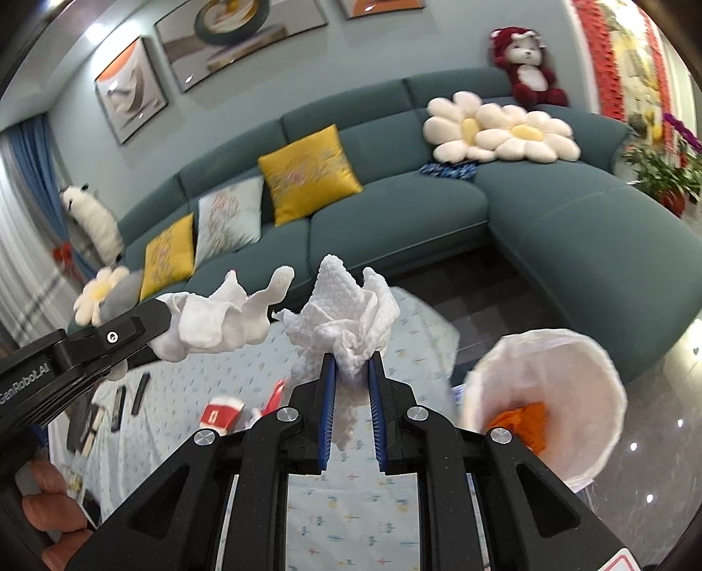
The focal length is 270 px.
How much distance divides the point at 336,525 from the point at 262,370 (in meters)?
0.350

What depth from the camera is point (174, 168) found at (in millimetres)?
1340

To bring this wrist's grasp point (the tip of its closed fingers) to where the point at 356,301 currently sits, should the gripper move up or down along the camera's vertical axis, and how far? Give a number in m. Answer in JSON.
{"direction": "up", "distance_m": 0.034}

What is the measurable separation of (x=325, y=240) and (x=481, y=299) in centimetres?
67.2

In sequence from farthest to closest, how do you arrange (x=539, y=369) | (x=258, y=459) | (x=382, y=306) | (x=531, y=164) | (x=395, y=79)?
(x=395, y=79), (x=531, y=164), (x=539, y=369), (x=382, y=306), (x=258, y=459)

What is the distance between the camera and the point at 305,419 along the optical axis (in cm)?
7.9

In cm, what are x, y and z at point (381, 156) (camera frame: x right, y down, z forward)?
(14.2, -70.0, 124.5)

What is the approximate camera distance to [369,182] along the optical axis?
126.6 centimetres

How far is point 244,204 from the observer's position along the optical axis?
3.945 feet

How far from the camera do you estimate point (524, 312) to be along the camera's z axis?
91.0cm

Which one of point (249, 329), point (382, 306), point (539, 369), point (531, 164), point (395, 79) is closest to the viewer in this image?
point (382, 306)

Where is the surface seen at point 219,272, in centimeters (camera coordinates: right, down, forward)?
(-59.1, -10.2, 110.3)

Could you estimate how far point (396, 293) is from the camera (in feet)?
1.913

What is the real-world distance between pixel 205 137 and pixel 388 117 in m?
1.086

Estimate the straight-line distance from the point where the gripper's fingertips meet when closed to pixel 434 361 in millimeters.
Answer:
336

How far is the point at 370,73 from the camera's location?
1.177 metres

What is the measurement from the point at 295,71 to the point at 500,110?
1.150 meters

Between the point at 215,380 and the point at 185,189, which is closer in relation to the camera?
the point at 215,380

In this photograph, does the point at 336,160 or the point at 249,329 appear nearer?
the point at 249,329

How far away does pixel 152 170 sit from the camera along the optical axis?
1310 millimetres

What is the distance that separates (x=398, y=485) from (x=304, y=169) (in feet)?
4.053

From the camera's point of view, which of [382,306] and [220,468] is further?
[382,306]

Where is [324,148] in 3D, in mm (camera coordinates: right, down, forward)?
(-137, -697, 1157)

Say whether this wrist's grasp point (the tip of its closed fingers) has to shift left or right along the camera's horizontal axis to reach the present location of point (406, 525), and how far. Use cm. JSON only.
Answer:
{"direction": "right", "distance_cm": 6.6}

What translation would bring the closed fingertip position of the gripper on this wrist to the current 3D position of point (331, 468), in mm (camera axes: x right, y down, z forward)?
(-33, 218, 215)

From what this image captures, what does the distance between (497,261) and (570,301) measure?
2.262 feet

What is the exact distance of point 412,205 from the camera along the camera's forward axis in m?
0.950
